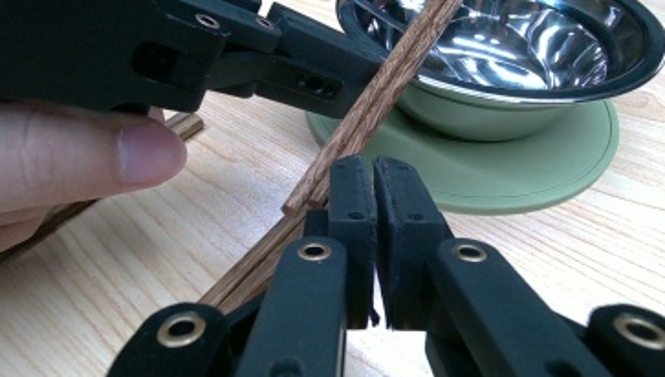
The distance from the camera to the point at (620, 59) is 0.165 m.
Measured point to point, the point at (22, 337) and the stick located at (380, 86) are 0.144 m apart.
The camera is separated from the stick located at (380, 86) by 0.125 m.
The point at (22, 337) lies at roughly 0.134 m from the camera.
The point at (548, 313) is at a depth of 0.054 m.
The point at (237, 218) lies at a distance from the point at (506, 286) of about 0.123 m.
Of the point at (506, 286) and the point at (550, 94), the lower depth value goes to the point at (506, 286).
Measured from the camera, the point at (506, 275) is 0.062 m away.
